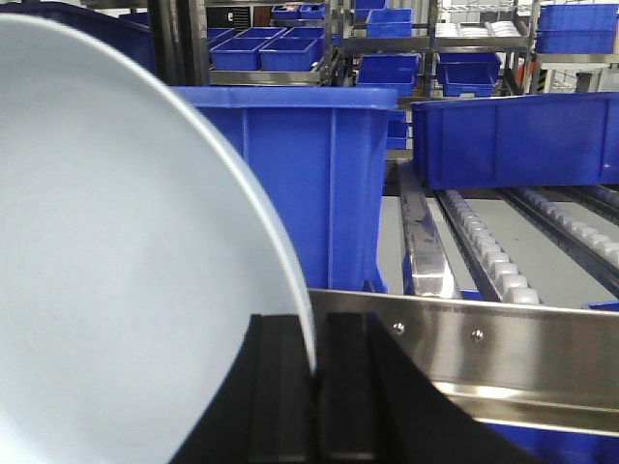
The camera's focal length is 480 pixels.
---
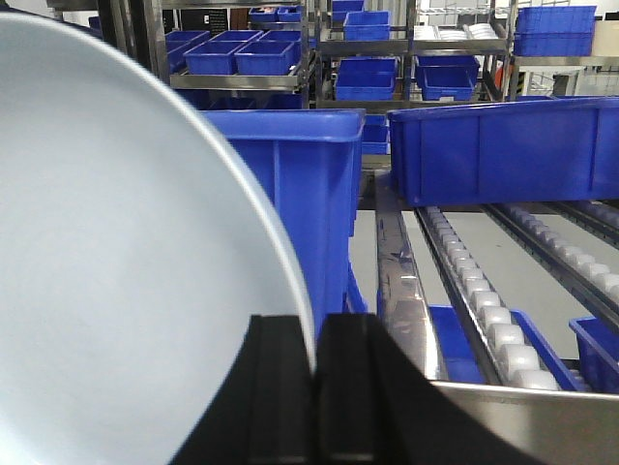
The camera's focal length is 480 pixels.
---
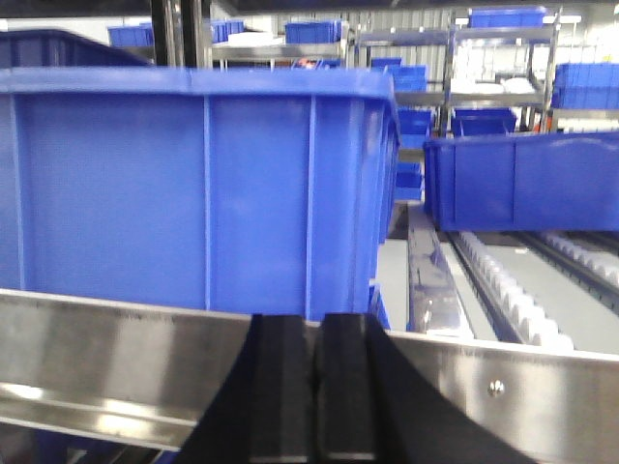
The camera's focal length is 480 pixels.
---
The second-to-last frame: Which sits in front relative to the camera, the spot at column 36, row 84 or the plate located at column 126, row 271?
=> The spot at column 36, row 84.
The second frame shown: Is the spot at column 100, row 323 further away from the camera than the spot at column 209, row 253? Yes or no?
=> Yes.
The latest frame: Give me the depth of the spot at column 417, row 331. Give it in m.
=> About 0.321 metres.
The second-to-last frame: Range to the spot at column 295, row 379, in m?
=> About 0.083 metres.
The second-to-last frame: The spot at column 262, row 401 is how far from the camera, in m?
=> About 0.078 metres.
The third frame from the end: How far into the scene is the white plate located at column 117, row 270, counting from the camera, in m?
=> About 0.142 metres.
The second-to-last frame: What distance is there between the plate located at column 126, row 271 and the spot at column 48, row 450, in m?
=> About 0.069 metres.
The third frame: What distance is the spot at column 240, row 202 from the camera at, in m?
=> About 0.296 metres.
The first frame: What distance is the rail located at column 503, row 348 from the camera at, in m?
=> About 0.350 metres.
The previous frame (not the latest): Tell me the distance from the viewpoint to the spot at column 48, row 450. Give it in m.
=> About 0.156 metres.
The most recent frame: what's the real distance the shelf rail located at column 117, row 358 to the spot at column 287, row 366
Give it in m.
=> About 0.286 metres.
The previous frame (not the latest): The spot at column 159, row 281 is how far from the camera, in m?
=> About 0.139 metres.
